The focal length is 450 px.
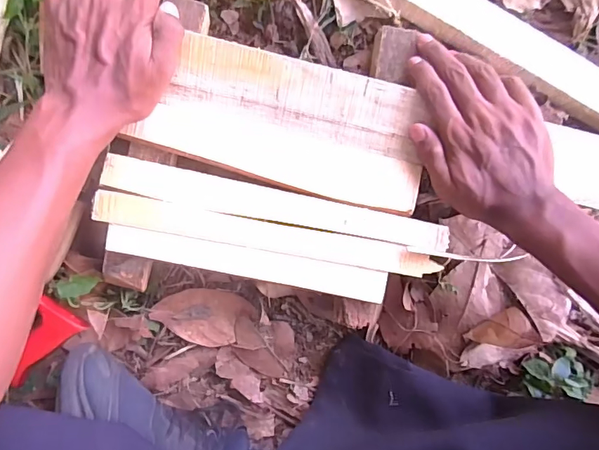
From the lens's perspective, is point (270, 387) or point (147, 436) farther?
point (270, 387)

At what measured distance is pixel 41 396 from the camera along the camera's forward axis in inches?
17.67

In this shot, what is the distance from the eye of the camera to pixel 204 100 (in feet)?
1.252

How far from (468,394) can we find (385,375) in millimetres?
74

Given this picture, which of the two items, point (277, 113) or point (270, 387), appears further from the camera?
point (270, 387)

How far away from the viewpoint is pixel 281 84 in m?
0.376

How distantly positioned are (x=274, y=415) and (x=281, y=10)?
40.5 cm

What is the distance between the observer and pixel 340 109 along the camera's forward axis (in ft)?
1.255

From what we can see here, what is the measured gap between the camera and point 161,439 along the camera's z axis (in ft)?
1.362

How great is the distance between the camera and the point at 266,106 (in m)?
0.383

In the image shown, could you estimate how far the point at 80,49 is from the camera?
0.335 meters

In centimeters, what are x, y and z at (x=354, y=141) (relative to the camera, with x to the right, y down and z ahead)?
(4.7, -7.2, 39.2)

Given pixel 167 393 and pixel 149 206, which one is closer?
pixel 149 206

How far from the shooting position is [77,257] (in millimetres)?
430

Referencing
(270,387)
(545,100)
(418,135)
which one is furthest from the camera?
(270,387)

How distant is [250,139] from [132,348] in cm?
24.5

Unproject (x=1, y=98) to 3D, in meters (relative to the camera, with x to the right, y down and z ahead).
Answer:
(-0.264, -0.112, 0.402)

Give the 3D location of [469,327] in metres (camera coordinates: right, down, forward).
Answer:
(0.165, 0.099, 0.434)

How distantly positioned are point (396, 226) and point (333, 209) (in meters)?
0.057

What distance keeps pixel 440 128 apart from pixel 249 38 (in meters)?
0.198

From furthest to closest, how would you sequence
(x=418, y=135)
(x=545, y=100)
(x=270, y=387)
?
(x=270, y=387)
(x=545, y=100)
(x=418, y=135)

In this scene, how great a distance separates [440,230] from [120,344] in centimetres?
33.0

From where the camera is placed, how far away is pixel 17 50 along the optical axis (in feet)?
1.289
